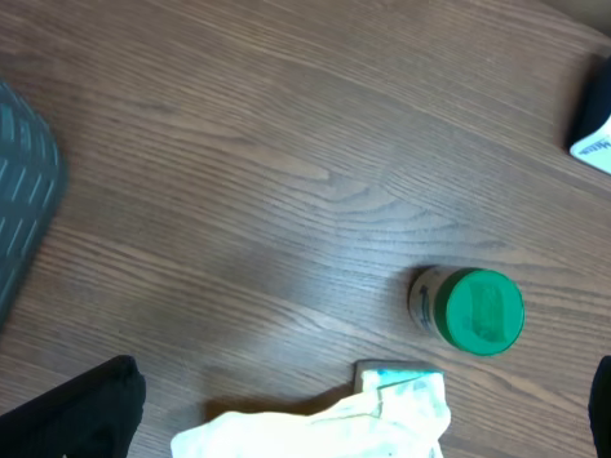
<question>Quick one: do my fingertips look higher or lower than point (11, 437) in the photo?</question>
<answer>higher</answer>
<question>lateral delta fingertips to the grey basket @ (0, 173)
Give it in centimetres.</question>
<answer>left 19.1</answer>
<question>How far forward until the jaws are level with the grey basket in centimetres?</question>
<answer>14.9</answer>
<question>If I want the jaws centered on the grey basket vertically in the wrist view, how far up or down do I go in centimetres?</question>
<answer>up 0.1</answer>
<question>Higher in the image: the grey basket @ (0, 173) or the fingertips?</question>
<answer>the grey basket @ (0, 173)</answer>
